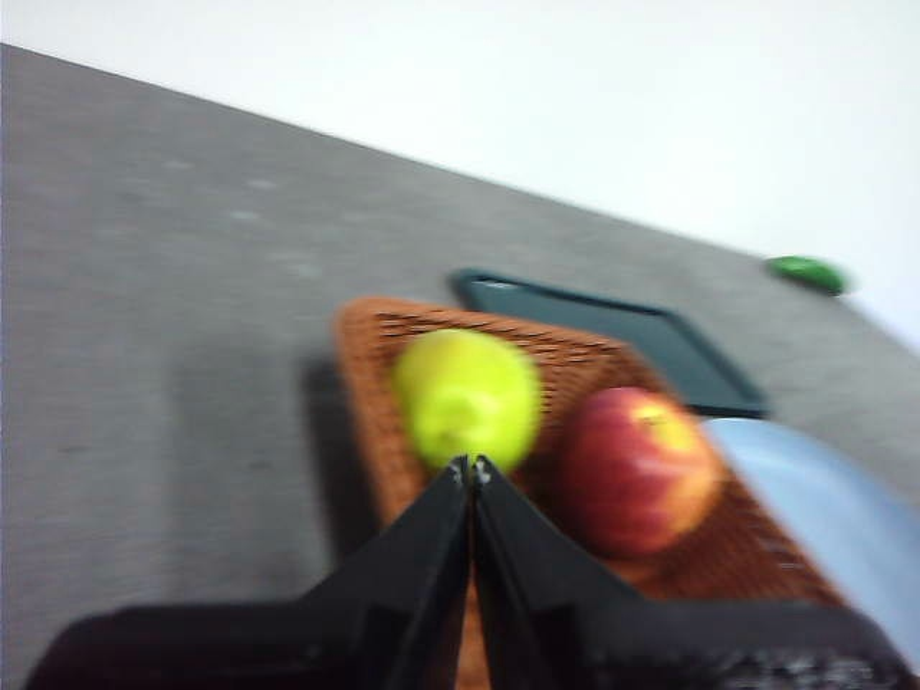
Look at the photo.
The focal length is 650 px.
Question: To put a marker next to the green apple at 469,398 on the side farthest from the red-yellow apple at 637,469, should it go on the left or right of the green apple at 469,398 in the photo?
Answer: Left.

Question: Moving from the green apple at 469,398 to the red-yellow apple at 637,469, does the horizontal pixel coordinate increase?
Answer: Yes.

